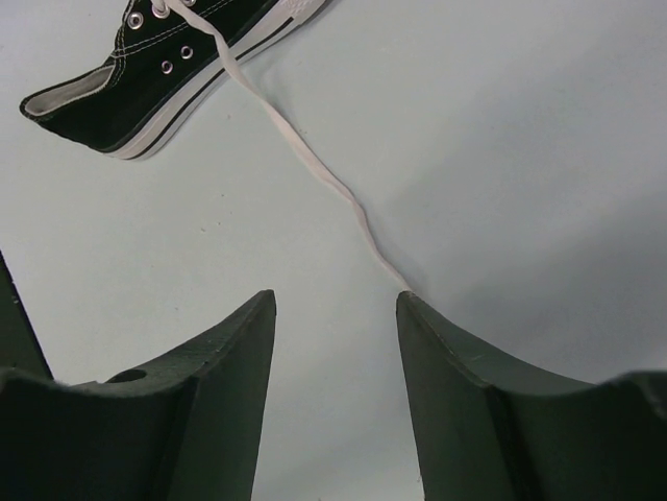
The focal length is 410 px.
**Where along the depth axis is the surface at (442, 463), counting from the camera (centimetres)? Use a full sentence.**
The camera is separated from the surface at (442, 463) by 8.5 cm.

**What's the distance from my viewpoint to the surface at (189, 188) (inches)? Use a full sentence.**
The surface at (189, 188) appears at a camera distance of 11.8 in.

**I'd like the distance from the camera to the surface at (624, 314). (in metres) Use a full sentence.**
From the viewpoint of this photo, the surface at (624, 314) is 0.208 m away.

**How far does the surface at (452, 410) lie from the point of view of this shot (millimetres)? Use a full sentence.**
From where the picture was taken, the surface at (452, 410) is about 77 mm away.

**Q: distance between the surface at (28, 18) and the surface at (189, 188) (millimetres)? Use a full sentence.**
In the real scene, the surface at (28, 18) and the surface at (189, 188) are separated by 245 mm, point to point.

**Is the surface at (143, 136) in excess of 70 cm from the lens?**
No

